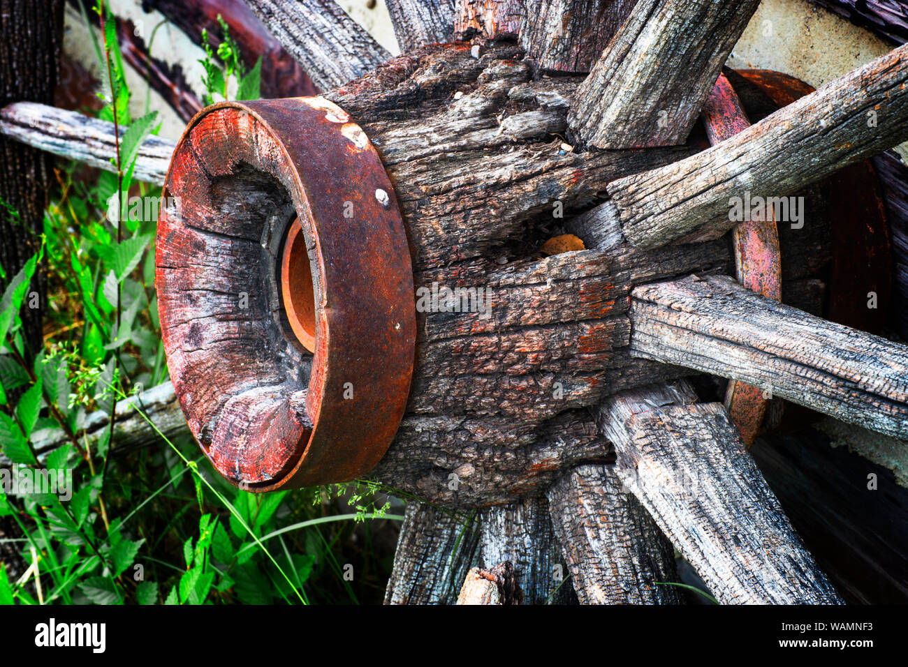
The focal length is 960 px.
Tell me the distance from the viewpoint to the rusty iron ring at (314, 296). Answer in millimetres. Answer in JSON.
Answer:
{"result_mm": 449}
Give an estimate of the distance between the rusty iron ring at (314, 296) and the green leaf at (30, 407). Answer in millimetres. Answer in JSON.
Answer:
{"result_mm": 256}
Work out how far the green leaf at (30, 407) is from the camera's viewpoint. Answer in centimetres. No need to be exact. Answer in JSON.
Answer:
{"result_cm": 60}
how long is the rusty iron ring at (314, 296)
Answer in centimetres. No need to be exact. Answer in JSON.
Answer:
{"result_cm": 18}
